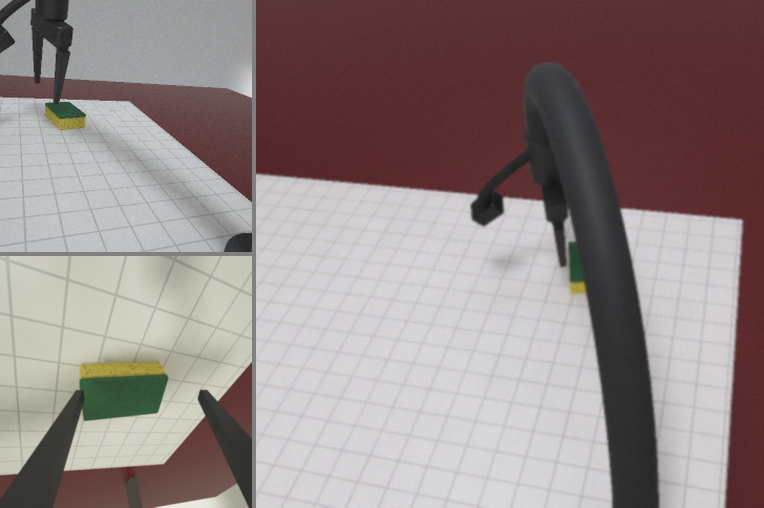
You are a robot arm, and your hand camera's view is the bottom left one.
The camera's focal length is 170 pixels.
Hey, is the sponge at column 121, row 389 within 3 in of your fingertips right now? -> Yep
